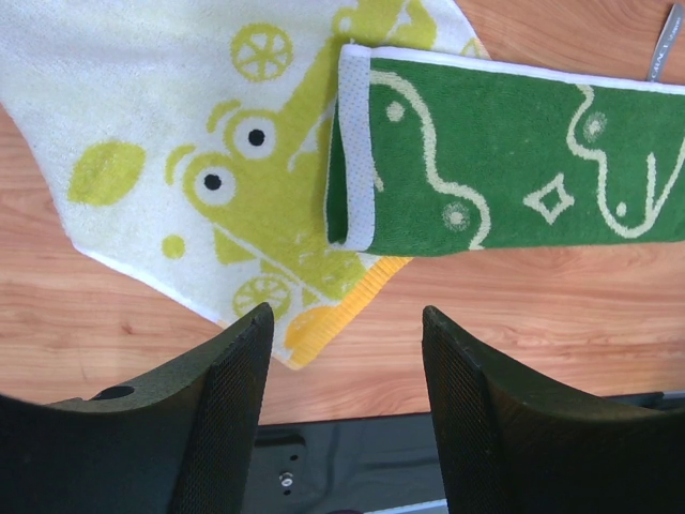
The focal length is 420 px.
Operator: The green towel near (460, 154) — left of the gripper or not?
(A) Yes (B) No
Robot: (B)
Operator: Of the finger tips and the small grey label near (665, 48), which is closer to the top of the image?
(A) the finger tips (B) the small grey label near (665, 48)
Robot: (B)
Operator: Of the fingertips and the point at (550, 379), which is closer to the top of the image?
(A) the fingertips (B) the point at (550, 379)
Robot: (A)
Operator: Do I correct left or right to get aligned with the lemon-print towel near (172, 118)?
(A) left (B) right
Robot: (A)
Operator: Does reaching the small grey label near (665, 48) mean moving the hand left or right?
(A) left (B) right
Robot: (B)
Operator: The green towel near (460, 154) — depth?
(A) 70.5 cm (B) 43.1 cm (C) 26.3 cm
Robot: (C)
